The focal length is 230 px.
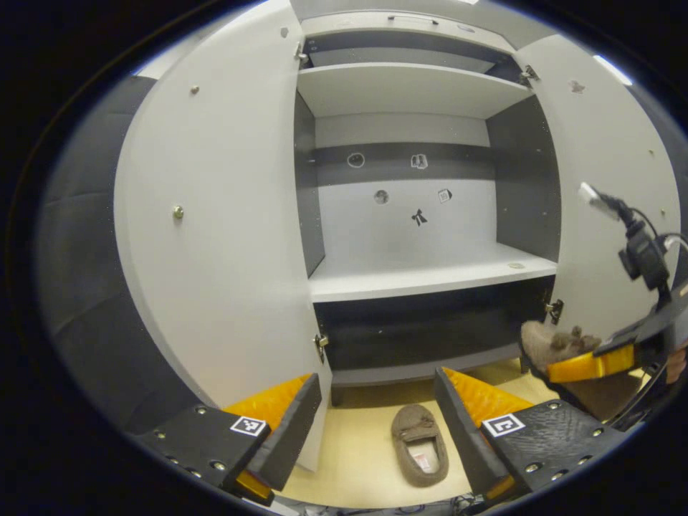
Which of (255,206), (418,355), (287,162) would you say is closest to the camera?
(255,206)

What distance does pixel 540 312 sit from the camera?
1.093ft

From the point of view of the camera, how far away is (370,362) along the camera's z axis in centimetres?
41.0

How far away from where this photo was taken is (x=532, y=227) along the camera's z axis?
0.370 m

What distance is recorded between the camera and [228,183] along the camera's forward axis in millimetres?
148

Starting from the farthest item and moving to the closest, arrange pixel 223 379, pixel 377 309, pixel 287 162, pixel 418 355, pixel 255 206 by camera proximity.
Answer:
pixel 377 309 > pixel 418 355 > pixel 287 162 > pixel 255 206 > pixel 223 379

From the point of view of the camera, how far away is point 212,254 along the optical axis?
0.130 meters

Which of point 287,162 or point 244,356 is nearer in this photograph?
point 244,356

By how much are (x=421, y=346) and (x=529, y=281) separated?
0.970 feet

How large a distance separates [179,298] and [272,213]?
156mm

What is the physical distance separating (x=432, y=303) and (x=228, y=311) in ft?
1.822

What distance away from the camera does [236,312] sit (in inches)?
5.85

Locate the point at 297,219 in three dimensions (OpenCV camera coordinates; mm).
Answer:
(-67, -61, 314)

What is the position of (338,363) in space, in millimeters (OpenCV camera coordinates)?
(-16, 240, 416)

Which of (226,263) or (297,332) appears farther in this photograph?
(297,332)

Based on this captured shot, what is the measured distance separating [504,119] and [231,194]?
0.641 metres

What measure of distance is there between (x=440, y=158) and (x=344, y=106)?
0.964ft

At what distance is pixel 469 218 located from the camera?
0.533 metres

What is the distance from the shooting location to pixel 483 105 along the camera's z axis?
1.239 feet

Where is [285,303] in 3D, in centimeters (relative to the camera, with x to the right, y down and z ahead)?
(-6.5, 5.6, 24.2)

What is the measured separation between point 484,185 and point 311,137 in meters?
0.473

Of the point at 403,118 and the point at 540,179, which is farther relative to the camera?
the point at 403,118

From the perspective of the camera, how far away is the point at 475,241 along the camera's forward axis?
1.792 feet
